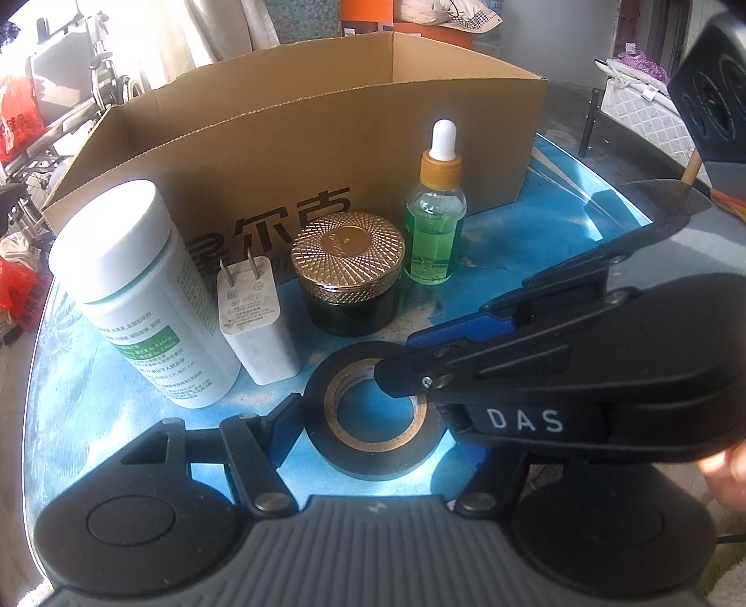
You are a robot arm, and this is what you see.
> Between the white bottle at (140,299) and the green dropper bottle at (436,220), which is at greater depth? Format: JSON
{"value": "green dropper bottle"}
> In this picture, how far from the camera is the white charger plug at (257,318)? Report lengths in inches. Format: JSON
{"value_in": 5.8}
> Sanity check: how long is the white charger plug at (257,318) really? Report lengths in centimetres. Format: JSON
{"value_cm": 6.5}
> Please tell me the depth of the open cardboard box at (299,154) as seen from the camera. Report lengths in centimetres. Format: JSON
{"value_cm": 16.0}
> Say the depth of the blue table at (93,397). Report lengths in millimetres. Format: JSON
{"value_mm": 171}
